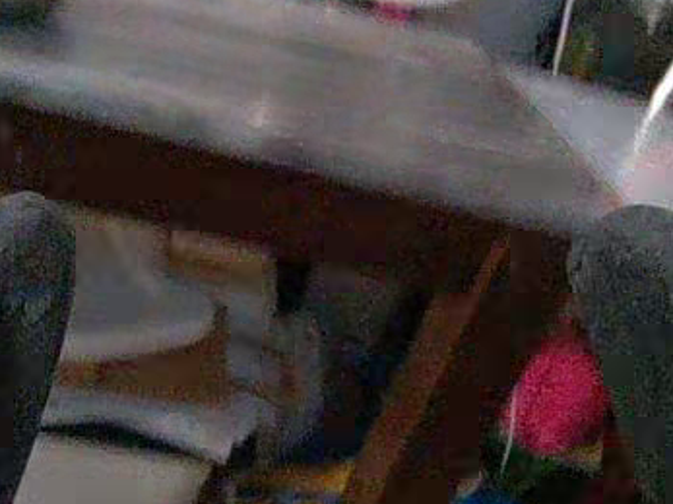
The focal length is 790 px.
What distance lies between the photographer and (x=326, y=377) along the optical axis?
1.039 m

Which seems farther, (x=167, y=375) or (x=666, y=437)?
(x=167, y=375)

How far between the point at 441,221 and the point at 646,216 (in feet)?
1.236

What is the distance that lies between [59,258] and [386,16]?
72.2cm

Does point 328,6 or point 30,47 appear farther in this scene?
point 328,6

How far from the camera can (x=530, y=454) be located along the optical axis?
968mm

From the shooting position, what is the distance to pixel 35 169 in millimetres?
433

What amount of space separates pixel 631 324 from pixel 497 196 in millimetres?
383

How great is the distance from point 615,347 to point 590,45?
987 millimetres

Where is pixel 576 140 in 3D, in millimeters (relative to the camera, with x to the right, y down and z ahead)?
(184, -87, 620)

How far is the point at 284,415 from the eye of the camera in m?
0.936

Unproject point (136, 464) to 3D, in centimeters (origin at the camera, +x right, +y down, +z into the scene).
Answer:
(-21.9, 23.1, 86.2)

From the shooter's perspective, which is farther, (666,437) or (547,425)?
(547,425)

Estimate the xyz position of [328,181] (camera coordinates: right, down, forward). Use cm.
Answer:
(-0.5, -4.0, 44.6)

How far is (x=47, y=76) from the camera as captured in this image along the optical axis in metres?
0.405

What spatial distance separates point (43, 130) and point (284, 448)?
0.645 m

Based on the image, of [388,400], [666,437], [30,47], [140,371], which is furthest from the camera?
[140,371]

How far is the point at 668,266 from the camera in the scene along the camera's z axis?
8.6cm

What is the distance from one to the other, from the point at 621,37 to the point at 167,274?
24.48 inches

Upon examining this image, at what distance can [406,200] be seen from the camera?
0.461 m

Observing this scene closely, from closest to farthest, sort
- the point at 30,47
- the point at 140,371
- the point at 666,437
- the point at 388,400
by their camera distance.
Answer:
1. the point at 666,437
2. the point at 30,47
3. the point at 388,400
4. the point at 140,371

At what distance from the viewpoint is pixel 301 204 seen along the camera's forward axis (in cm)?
46.0

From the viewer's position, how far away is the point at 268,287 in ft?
3.409
